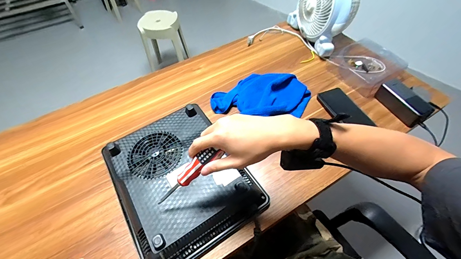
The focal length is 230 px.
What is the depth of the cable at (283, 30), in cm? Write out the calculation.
Edges: (246, 43), (316, 51)
Actual span across the line of sight ≈ 26.2 cm
Span in pixels = √((316 - 246)² + (51 - 43)²) = 70 px
Distance from the camera = focal length × actual span / span in pixels = 230 × 26.2 / 70 = 86.1 cm
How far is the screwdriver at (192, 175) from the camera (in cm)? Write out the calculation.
Edges: (157, 203), (222, 150)
Actual span across the line of sight ≈ 14.1 cm
Span in pixels = √((222 - 157)² + (203 - 150)²) = 84 px
Distance from the camera = focal length × actual span / span in pixels = 230 × 14.1 / 84 = 38.6 cm
